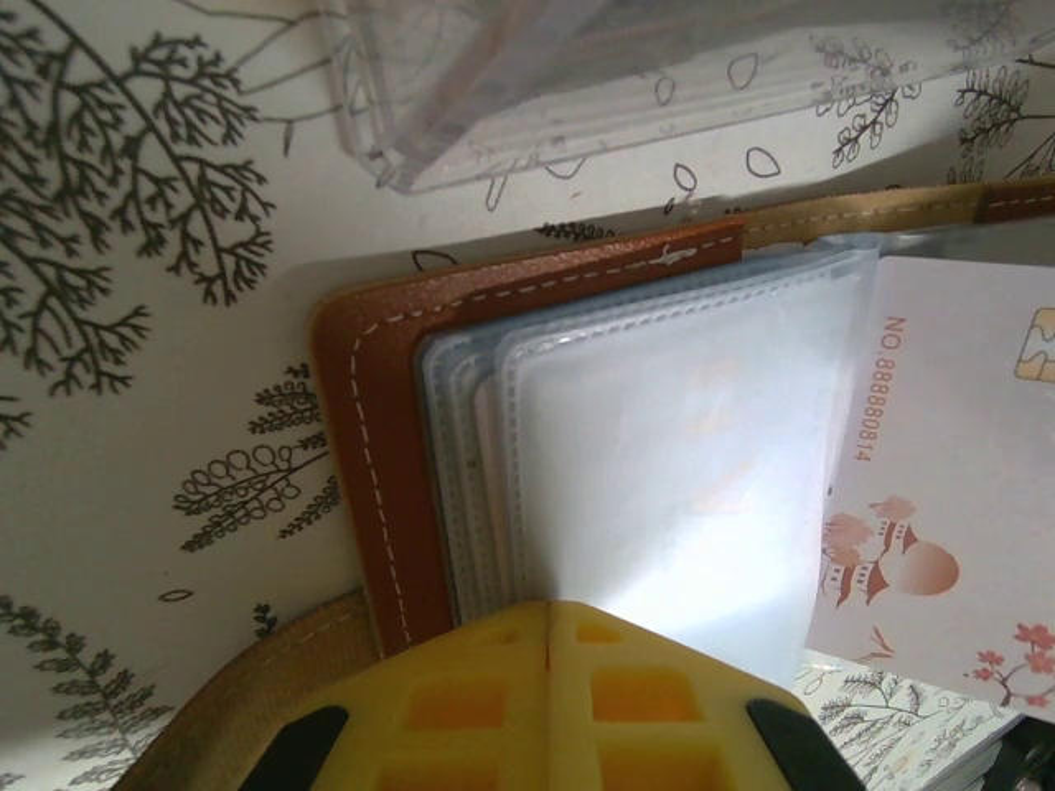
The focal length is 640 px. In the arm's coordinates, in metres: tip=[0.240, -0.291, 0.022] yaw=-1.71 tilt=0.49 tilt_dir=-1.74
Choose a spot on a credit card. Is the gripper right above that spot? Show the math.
Credit card: at (943, 496)
Going straight down, the gripper lands at: (517, 591)
Offset right in the picture ≈ 0.062 m
Offset up in the picture ≈ 0.013 m
Picture right, in the arm's axes = (cos(yaw), sin(yaw)) = (cos(-1.71), sin(-1.71)) = (-0.139, -0.990)
Picture up, in the arm's axes = (-sin(yaw), cos(yaw)) = (0.990, -0.139)
Move = offset right * picture right + offset up * picture up = 0.062 * (-0.139, -0.990) + 0.013 * (0.990, -0.139) = (0.004, -0.063) m
Target = tip + move = (0.240, -0.291) + (0.004, -0.063) = (0.244, -0.354) m
Length of the move = sqrt(0.004^2 + (-0.063)^2) = 0.063 m
Lined up (within 0.02 m)? 0.063 >= 0.02, so no
